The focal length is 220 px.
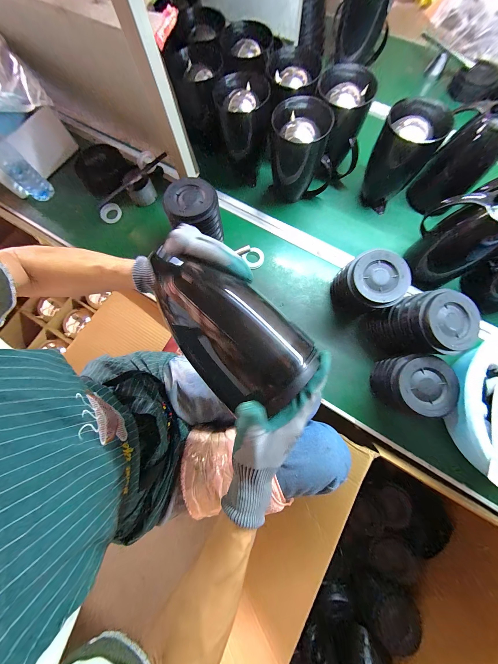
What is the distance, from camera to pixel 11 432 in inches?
7.19

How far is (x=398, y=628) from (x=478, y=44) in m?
2.232

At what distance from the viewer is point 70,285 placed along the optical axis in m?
0.325

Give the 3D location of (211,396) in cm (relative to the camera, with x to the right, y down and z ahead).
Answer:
(-7.2, 12.5, 42.2)

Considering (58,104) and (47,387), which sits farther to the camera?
(58,104)

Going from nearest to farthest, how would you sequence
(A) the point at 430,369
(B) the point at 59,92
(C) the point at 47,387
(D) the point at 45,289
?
(C) the point at 47,387, (D) the point at 45,289, (A) the point at 430,369, (B) the point at 59,92

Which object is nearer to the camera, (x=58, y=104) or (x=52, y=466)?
(x=52, y=466)

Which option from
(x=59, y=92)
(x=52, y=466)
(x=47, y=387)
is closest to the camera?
(x=52, y=466)

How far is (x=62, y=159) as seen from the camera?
2.219 feet

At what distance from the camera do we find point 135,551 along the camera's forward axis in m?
0.869

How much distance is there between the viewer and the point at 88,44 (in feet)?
1.501

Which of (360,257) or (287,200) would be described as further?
(287,200)

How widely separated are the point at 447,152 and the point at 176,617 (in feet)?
3.061

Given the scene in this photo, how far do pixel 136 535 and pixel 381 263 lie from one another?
694 millimetres

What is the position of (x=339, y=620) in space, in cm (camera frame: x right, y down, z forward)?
(24.9, 79.5, 60.4)

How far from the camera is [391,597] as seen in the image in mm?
586

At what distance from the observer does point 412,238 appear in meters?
0.610

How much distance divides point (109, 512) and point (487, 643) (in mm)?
893

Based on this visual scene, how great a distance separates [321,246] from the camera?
23.46 inches

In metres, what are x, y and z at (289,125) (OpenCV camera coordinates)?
(0.089, -0.457, 0.485)

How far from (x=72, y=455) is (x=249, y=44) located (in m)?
0.937

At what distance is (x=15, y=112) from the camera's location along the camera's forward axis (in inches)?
20.05

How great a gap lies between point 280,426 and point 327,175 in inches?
25.09
